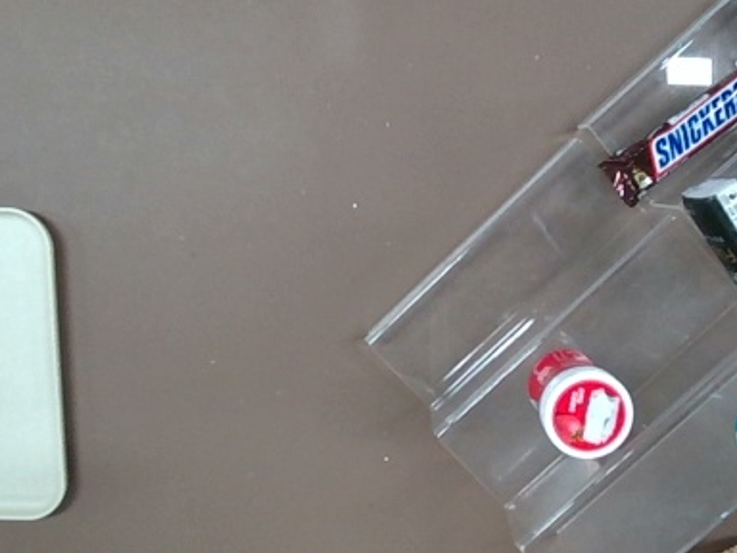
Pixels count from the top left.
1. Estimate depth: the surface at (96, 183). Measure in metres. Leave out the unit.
0.624
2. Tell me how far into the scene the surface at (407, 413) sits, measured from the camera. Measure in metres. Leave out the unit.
0.618
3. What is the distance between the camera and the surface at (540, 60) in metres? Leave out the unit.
0.580
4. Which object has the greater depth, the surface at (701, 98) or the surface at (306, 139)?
surface at (306, 139)
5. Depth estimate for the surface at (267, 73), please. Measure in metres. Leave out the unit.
0.600
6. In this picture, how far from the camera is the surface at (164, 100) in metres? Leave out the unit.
0.611
